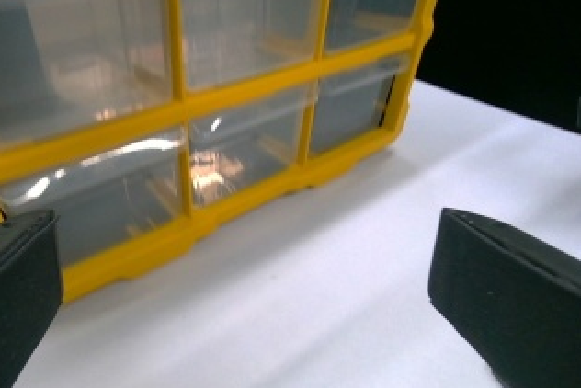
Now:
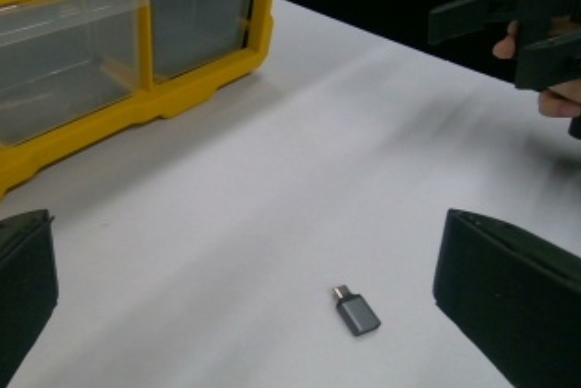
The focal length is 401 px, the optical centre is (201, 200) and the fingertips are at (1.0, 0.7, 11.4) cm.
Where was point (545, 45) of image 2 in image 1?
out of view
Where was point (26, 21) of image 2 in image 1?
[236, 119]
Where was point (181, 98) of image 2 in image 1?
[327, 171]
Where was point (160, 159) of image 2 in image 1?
[313, 223]
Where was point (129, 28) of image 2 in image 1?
[296, 118]
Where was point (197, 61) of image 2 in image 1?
[341, 140]
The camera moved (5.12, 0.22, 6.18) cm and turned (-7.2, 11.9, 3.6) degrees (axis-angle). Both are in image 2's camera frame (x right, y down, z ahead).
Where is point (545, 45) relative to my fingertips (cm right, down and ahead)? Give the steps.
In image 1: out of view, so can't triangulate
Depth ≈ 20.5 cm
Right of the camera ≈ 17.8 cm
Down from the camera ≈ -8.1 cm
From the fingertips = (right, down, depth) - fingertips = (17.8, -8.1, 20.5) - (1.0, 0.7, 11.4) = (16.8, -8.8, 9.1) cm
Between the fingers? no
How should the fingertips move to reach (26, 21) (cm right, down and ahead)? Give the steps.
In image 1: (236, 119)
Lens distortion: small
With the camera's turn undone = (236, 119) rotated by (7.2, -11.9, -3.6) degrees = (145, 65)
Shift in x = 145 - 26 = 119 px
Pixels from centre = 145 - 201 = -56 px
Depth = (focal length * move right - pixels from centre * move ahead) / shift = (401 * 5.12 - (-56) * 6.18) / 119 = (2053.12 - (-346.08)) / 119 = 2399.2 / 119 = 20.2 cm
Right of the camera ≈ -8.9 cm
Down from the camera ≈ -9.2 cm
From the fingertips = (right, down, depth) - fingertips = (-8.9, -9.2, 20.2) - (1.0, 0.7, 11.4) = (-9.9, -9.9, 8.8) cm
Between the fingers? no
